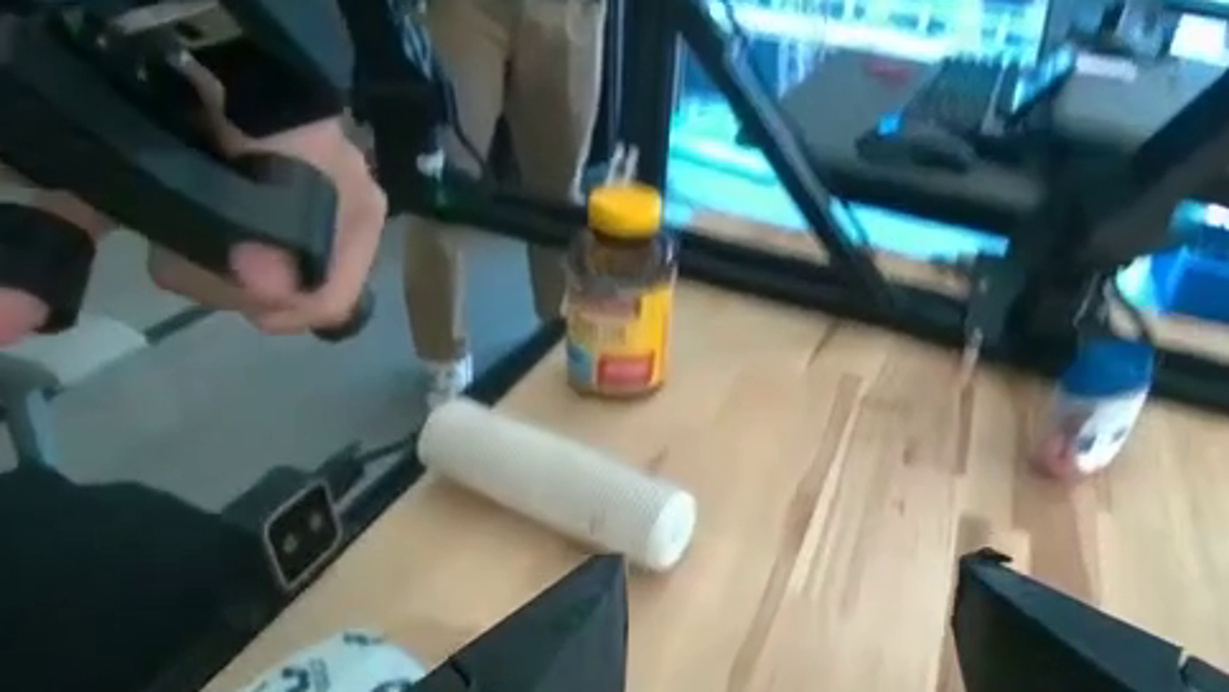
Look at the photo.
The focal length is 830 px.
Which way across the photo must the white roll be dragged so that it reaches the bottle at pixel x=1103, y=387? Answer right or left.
right
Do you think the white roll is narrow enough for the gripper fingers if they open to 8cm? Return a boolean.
true
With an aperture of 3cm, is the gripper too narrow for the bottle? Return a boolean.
true
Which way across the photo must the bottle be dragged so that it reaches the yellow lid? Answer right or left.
left
